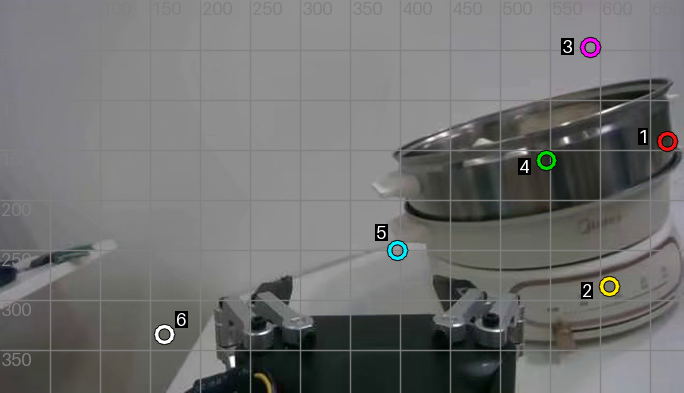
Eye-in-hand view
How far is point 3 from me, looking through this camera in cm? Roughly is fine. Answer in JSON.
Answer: {"answer_cm": 71}
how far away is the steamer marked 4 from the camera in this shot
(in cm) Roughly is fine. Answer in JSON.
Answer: {"answer_cm": 30}
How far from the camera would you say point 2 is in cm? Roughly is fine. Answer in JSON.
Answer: {"answer_cm": 32}
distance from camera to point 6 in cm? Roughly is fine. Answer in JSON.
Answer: {"answer_cm": 78}
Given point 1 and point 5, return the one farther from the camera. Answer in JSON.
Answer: {"answer": "point 5"}
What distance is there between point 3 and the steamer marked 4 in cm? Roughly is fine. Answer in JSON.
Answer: {"answer_cm": 59}
